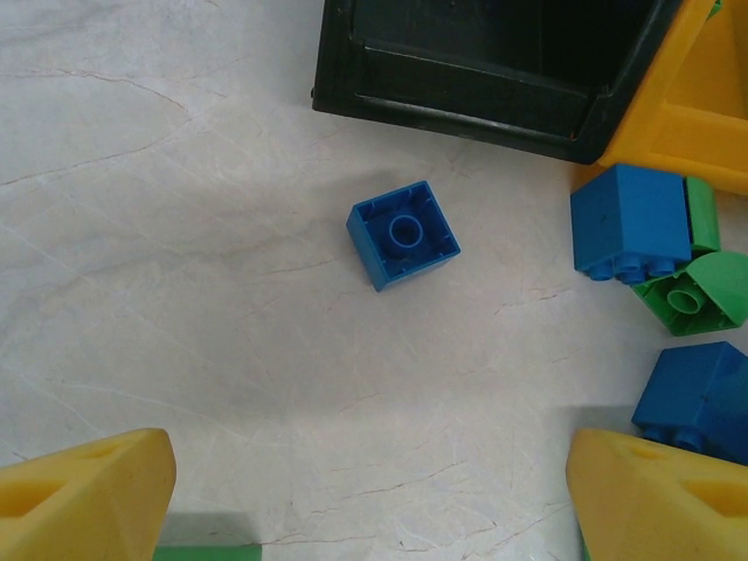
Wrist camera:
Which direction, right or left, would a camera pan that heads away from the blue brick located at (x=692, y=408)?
left
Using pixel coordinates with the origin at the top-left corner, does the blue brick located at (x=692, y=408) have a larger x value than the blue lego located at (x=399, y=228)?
yes
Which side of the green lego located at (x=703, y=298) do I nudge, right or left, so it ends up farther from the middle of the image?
left
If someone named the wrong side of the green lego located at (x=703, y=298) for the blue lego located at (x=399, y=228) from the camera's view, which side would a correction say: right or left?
left
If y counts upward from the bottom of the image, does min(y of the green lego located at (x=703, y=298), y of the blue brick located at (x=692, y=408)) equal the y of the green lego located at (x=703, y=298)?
no
